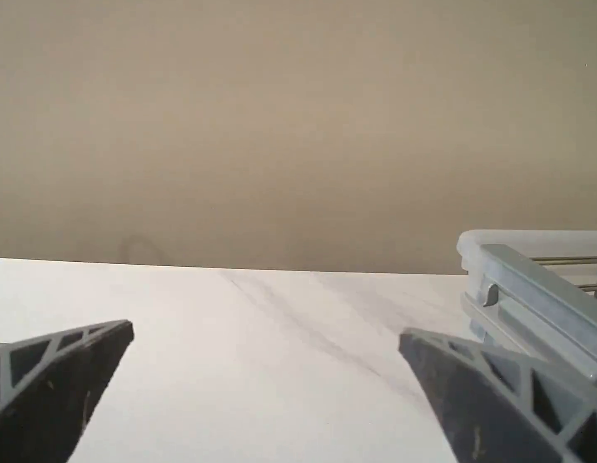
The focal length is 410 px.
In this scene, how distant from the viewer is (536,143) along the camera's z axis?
43.27 inches

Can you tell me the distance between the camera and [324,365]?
554 mm

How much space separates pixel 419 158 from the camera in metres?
1.055

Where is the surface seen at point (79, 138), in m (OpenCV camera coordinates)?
(-0.513, -0.217, 0.891)

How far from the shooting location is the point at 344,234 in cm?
109.7

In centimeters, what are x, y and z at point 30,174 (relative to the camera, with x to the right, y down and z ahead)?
(-65.0, -13.6, 89.9)

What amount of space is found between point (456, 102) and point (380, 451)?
87.2 centimetres

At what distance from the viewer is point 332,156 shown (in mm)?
1013

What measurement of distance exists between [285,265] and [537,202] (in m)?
0.753

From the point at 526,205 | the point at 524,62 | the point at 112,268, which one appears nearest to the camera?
the point at 112,268

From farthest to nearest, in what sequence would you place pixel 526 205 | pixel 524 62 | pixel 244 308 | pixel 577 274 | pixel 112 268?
pixel 526 205
pixel 524 62
pixel 112 268
pixel 244 308
pixel 577 274

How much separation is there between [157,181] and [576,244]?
85.0 cm

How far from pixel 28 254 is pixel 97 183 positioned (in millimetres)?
279

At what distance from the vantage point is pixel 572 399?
0.068 meters

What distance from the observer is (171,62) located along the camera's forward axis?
867mm

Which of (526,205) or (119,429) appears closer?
(119,429)

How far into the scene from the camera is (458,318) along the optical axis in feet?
2.330

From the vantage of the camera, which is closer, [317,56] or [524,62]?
[317,56]

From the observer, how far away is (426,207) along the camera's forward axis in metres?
1.111

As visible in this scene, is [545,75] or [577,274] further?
[545,75]

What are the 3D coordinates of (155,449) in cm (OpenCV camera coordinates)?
(-14.3, 22.3, 39.1)

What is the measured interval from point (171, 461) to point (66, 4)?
909 millimetres

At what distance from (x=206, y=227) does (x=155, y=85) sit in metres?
0.369
